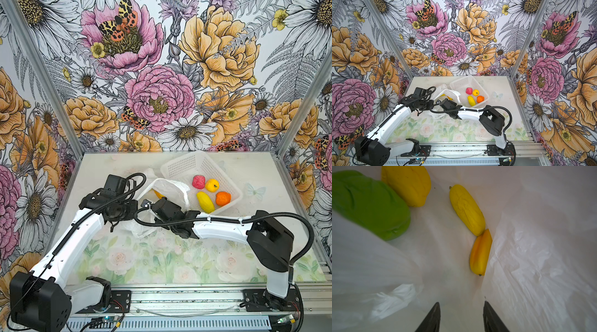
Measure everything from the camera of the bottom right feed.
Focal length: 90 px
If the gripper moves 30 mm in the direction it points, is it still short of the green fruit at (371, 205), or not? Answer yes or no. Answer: Yes.
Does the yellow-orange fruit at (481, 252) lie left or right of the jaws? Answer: right
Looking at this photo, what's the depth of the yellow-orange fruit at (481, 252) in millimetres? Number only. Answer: 207
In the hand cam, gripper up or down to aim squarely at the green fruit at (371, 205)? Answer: up
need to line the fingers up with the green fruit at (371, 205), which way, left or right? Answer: left
